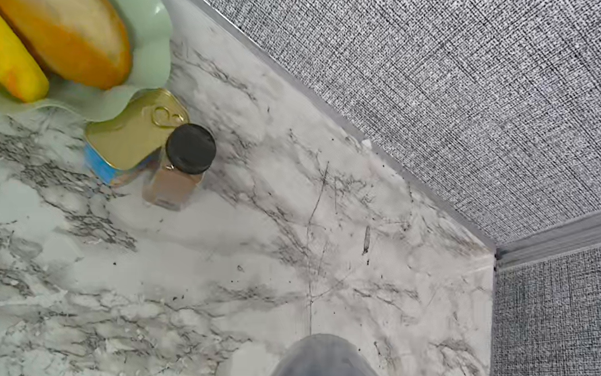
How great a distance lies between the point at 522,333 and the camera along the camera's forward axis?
657 mm

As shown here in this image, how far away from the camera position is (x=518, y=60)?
1.638ft

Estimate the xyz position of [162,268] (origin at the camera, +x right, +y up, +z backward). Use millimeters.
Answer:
(-138, -75, -392)

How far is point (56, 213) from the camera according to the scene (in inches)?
14.26

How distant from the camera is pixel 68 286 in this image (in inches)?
13.71

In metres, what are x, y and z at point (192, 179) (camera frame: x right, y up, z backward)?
(-0.098, 0.007, -0.357)

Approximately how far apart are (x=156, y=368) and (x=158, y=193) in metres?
0.153

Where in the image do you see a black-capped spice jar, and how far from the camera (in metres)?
[182,168], 0.344 metres

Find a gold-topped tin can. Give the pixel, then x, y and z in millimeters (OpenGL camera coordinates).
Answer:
(134,132), at (-162, 51, -383)

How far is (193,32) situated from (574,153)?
0.572 m

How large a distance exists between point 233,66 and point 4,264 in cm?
32.4

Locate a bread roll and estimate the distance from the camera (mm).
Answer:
(55, 19), 363 mm

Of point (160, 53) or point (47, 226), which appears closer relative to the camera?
point (47, 226)

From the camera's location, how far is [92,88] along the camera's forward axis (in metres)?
0.405

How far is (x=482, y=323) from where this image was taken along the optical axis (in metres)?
0.616

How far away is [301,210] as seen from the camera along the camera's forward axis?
0.501 m

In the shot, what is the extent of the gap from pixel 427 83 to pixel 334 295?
321 mm

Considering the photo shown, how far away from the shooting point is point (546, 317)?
0.636 meters

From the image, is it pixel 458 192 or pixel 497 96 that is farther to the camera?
pixel 458 192

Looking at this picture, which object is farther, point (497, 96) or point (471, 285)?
point (471, 285)
